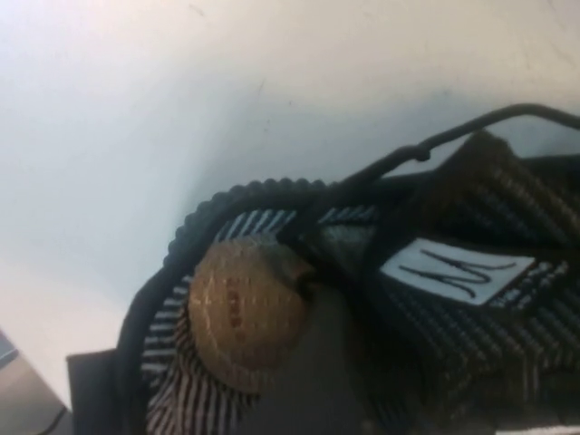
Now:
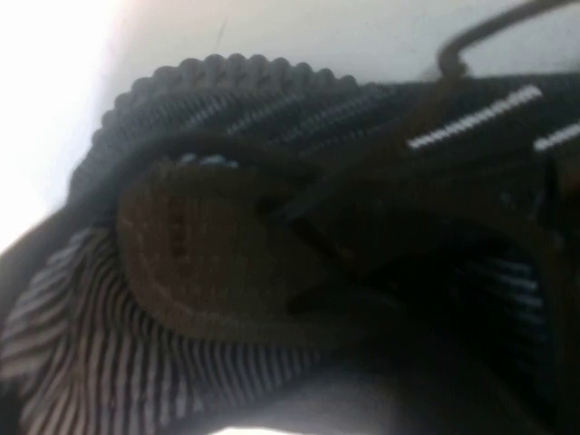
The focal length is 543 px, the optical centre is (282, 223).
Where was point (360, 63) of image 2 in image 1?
[363, 105]
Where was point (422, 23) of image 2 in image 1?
[409, 76]
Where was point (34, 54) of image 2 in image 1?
[118, 103]
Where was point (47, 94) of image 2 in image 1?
[124, 133]
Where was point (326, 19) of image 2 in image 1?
[338, 74]
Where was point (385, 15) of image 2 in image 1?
[381, 71]
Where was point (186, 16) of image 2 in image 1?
[234, 74]
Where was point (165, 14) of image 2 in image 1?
[219, 73]
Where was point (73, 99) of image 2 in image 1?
[144, 136]
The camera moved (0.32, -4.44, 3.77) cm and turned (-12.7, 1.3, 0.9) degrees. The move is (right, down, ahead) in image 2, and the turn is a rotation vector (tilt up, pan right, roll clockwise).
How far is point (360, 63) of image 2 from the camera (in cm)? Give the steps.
Match in image 1: (363, 105)
Lens distortion: small
Without the rotation = (363, 105) rotated by (12.7, -1.3, -0.9) degrees = (353, -30)
Shift in y = -30 - 63 = -93 px
Pixels from centre = -30 - 223 = -253 px
Depth = (focal length * move down - pixels from centre * move ahead) / shift = (543 * (-4.44) - (-253) * 3.77) / (-93) = (-2410.92 - (-953.81)) / (-93) = -1457.11 / (-93) = 15.7 cm
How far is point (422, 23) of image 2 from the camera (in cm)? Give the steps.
Match in image 1: (409, 76)
Lens distortion: small
Without the rotation = (409, 76) rotated by (12.7, -1.3, -0.9) degrees = (404, -65)
Shift in y = -65 - 23 = -88 px
Pixels from centre = -65 - 223 = -288 px
Depth = (focal length * move down - pixels from centre * move ahead) / shift = (543 * (-4.44) - (-288) * 3.77) / (-88) = (-2410.92 - (-1085.76)) / (-88) = -1325.16 / (-88) = 15.1 cm
